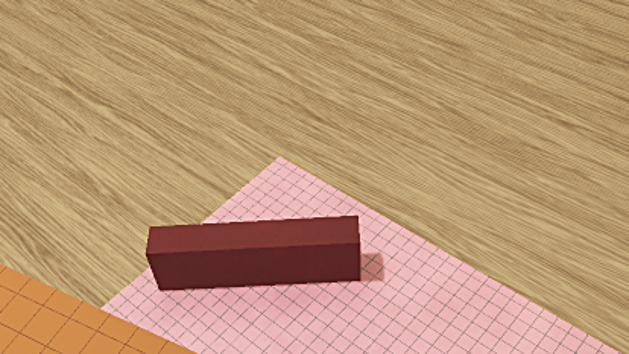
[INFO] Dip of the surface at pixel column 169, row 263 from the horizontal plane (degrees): 90
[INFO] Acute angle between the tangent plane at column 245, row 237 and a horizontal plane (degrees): 0
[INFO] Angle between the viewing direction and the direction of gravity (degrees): 43
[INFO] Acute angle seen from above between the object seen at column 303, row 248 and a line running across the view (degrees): 2
